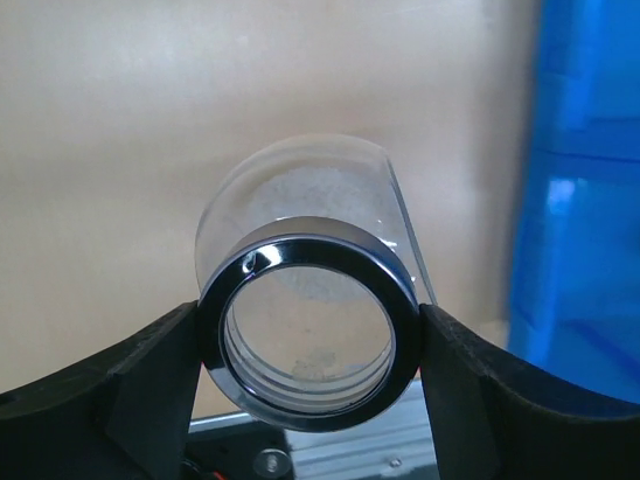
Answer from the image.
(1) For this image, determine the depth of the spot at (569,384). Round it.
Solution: It's 8 cm away.
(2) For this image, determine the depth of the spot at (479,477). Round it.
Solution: It's 8 cm away.
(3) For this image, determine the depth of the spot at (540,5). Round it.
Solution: It's 29 cm away.
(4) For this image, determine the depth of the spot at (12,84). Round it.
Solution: It's 28 cm away.
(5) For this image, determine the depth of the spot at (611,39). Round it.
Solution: It's 30 cm away.
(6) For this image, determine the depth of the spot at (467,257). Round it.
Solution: It's 34 cm away.
